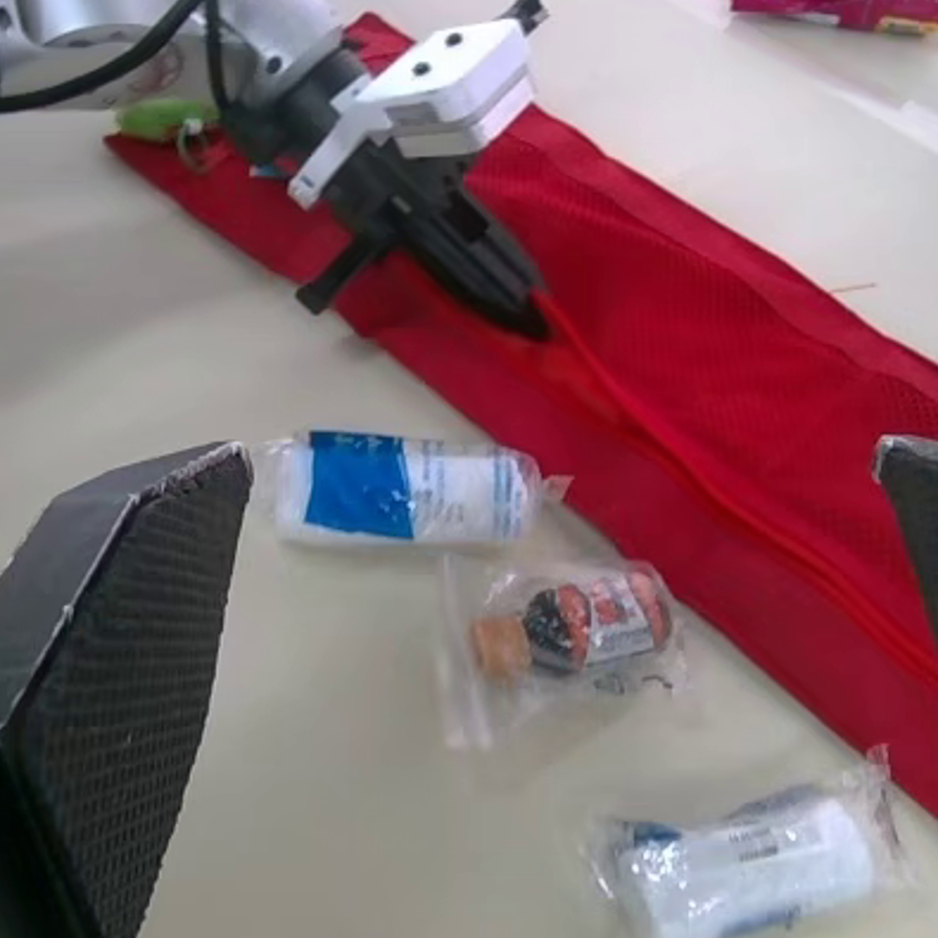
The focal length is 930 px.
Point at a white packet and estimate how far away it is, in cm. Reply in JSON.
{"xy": [808, 851], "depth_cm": 25.2}
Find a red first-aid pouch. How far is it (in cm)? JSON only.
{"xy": [713, 400], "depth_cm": 37.9}
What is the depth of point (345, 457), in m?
0.30
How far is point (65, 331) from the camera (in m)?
0.38
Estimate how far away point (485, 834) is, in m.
0.26
